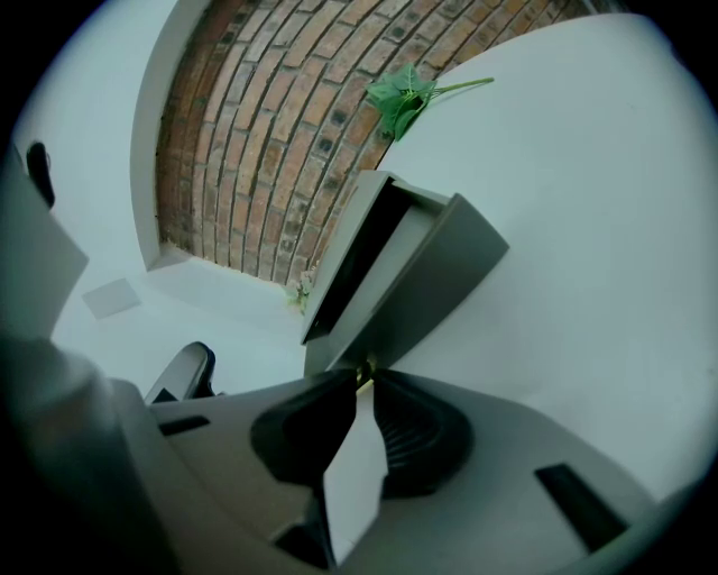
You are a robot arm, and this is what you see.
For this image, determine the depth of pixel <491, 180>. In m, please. 0.086 meters.
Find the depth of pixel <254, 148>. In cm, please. 32.7 centimeters.
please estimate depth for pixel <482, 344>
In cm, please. 7.5 centimeters.
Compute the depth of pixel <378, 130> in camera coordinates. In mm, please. 333 millimeters.
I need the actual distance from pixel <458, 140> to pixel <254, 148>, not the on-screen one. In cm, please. 48.7 centimeters.
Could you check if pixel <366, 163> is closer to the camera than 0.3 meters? Nope.
